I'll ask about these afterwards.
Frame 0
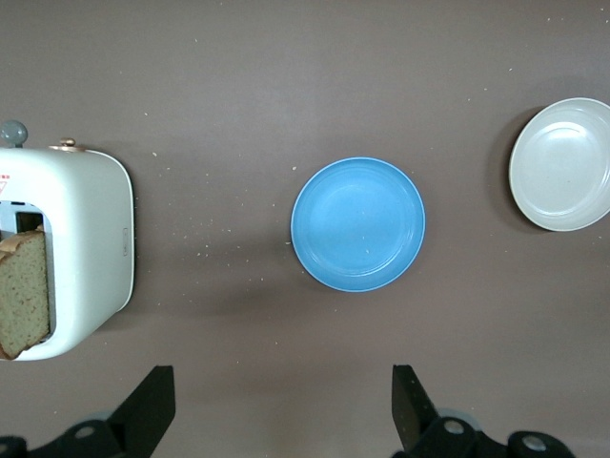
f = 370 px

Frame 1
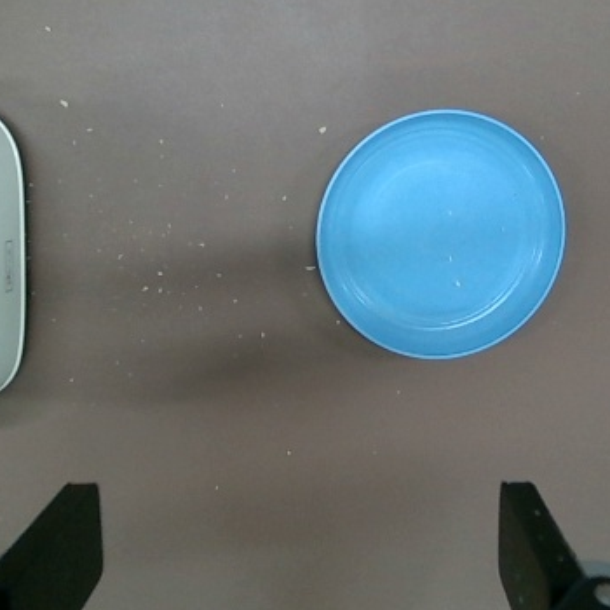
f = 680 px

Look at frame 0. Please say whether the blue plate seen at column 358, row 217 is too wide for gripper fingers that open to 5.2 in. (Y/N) Y
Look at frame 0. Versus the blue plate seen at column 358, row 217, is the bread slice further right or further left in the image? Left
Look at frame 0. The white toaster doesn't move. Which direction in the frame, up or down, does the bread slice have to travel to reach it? Up
